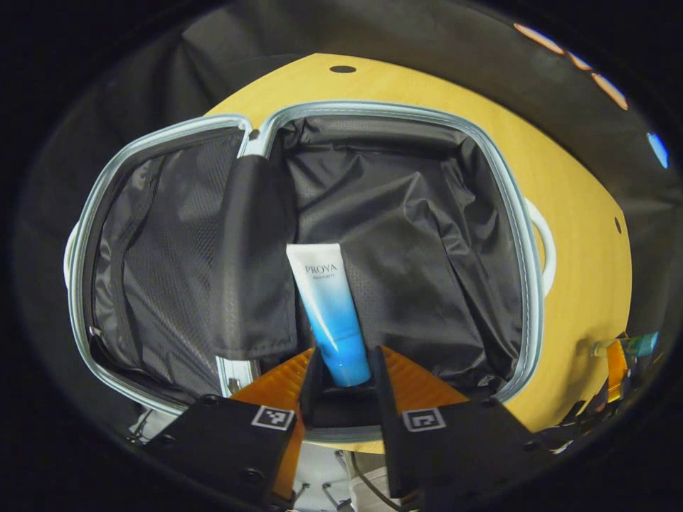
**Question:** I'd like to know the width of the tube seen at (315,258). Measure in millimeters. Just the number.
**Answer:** 36

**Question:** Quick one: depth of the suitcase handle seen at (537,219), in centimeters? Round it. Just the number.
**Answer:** 18

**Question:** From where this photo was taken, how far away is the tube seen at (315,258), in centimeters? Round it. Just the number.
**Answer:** 17

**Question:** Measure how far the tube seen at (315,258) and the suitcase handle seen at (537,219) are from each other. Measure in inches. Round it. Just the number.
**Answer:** 9

